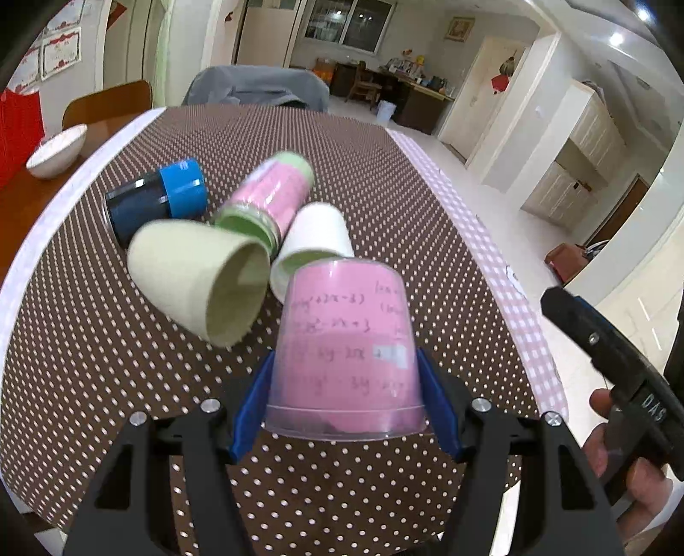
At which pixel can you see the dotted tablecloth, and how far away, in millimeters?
(128, 363), 146 millimeters

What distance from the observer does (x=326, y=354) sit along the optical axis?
8.8 cm

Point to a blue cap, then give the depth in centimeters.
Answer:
(185, 189), 19.8 centimeters

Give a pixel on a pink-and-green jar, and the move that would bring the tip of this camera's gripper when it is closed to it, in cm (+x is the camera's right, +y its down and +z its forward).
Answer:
(269,196), offset (-6.2, -11.0, 7.4)

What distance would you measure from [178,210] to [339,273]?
189 millimetres

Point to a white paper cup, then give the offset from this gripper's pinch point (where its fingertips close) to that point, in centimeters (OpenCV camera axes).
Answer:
(314, 246), offset (-2.0, -6.2, 4.2)

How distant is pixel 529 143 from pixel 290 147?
369.3 centimetres

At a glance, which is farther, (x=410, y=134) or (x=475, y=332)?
(x=410, y=134)

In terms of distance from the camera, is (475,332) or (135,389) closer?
(135,389)

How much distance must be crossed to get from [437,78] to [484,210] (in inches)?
94.89

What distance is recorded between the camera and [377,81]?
3.480 meters

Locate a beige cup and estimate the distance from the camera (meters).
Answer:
[196, 277], 0.124 meters

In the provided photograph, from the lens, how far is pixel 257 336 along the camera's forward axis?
0.196 metres

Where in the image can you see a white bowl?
[55,151]

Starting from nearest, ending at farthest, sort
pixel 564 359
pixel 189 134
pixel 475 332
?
pixel 475 332
pixel 189 134
pixel 564 359

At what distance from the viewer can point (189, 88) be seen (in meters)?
0.574

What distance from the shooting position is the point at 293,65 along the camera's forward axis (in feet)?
10.873

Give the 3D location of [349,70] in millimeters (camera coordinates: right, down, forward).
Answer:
(77, -3566, 3253)

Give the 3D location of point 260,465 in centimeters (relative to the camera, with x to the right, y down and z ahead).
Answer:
(-5.5, 11.9, 13.9)

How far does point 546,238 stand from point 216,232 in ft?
12.788

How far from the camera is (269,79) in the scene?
65.0 cm

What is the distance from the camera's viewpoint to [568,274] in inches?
80.51

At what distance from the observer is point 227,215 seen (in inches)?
7.18
